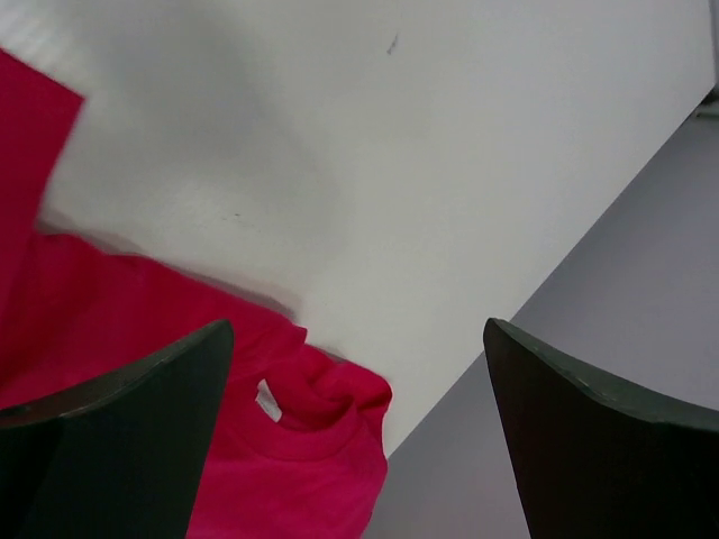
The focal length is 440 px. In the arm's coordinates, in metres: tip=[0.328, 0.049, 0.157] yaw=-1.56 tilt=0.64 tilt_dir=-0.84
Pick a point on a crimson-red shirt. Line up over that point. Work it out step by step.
Crimson-red shirt: at (292, 471)
Spot straight below the gripper: (238, 205)
Error right in the image: about -0.001 m
Error up in the image: about -0.183 m
Image right, in the arm's axes = (cos(yaw), sin(yaw)) = (cos(-1.56), sin(-1.56)) = (0.011, -1.000)
Image up, in the arm's axes = (-sin(yaw), cos(yaw)) = (1.000, 0.011)
Move = error right * image right + error up * image up = -0.001 * (0.011, -1.000) + (-0.183) * (1.000, 0.011) = (-0.183, -0.001) m
New position = tip + move = (0.328, 0.049) + (-0.183, -0.001) = (0.145, 0.048) m
Length of the move = sqrt((-0.183)^2 + (-0.001)^2) = 0.183 m
Lined up before moving (within 0.02 m)? 0.183 >= 0.02, so no
